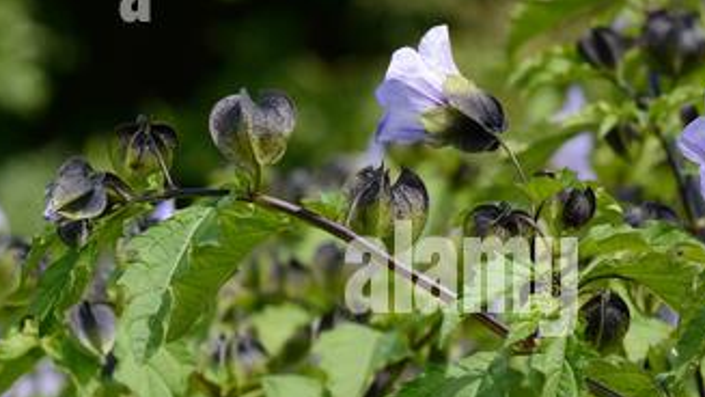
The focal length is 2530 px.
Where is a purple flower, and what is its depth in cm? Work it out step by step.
Location: (436, 100)
Endpoints: (391, 65), (496, 145)
Span in the image = √((496 - 391)² + (145 - 65)²) = 132 px
Physical span ≈ 3.8 cm
Distance = focal length × physical span / span in the image = 2530 × 3.8 / 132 = 72.8 cm
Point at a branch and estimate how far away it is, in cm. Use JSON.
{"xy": [503, 333], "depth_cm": 68.2}
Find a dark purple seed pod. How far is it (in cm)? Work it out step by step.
Location: (386, 203)
Endpoints: (350, 201), (427, 206)
Span in the image = √((427 - 350)² + (206 - 201)²) = 77 px
Physical span ≈ 2.1 cm
Distance = focal length × physical span / span in the image = 2530 × 2.1 / 77 = 69.0 cm
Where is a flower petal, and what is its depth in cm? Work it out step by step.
Location: (412, 76)
Endpoints: (389, 67), (443, 87)
Span in the image = √((443 - 389)² + (87 - 67)²) = 58 px
Physical span ≈ 1.6 cm
Distance = focal length × physical span / span in the image = 2530 × 1.6 / 58 = 69.8 cm
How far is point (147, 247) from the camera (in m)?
0.664
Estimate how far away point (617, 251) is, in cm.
68.0
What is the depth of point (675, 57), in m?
0.848
